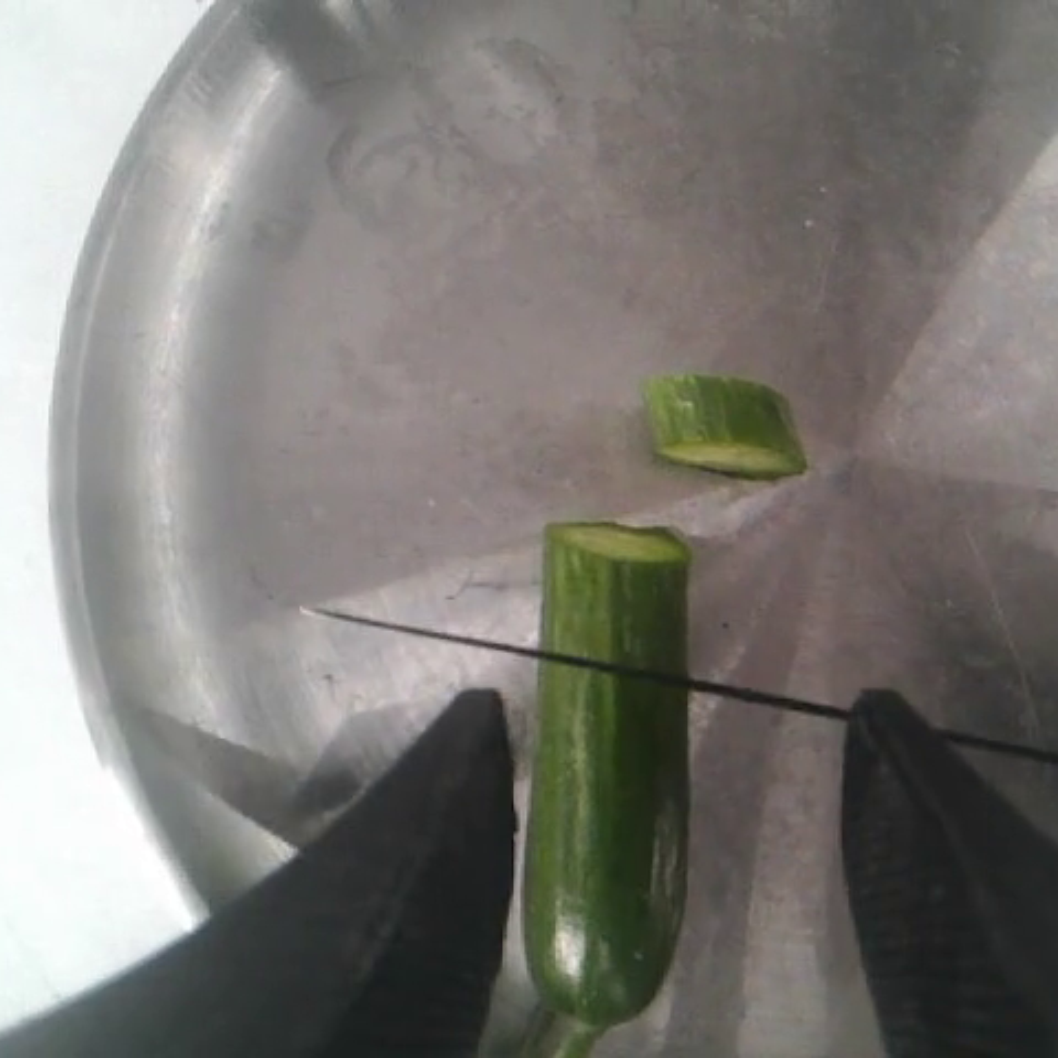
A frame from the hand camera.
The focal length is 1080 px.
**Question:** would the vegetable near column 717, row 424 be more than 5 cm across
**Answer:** no

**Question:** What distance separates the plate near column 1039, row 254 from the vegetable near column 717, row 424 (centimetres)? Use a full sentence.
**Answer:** The direct distance between the plate near column 1039, row 254 and the vegetable near column 717, row 424 works out to 8.2 cm.

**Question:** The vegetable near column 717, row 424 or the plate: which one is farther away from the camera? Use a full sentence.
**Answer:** Of the vegetable near column 717, row 424 and the plate, the one farther from the camera is the plate.

